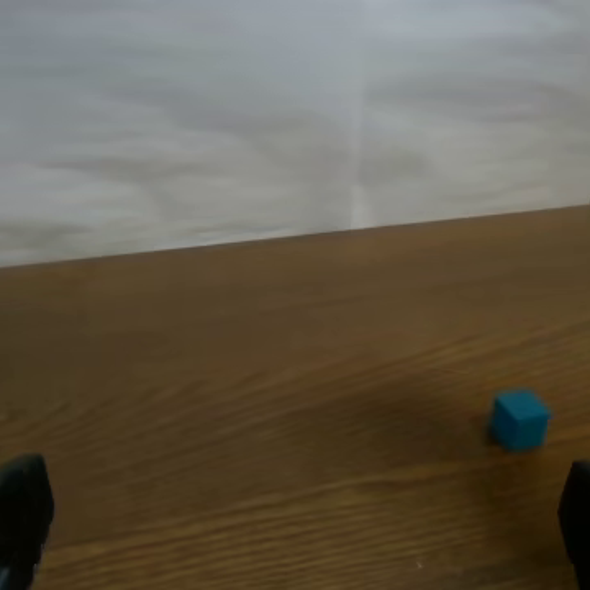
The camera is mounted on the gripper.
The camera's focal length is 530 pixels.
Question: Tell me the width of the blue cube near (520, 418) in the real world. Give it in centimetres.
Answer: approximately 3.7 cm

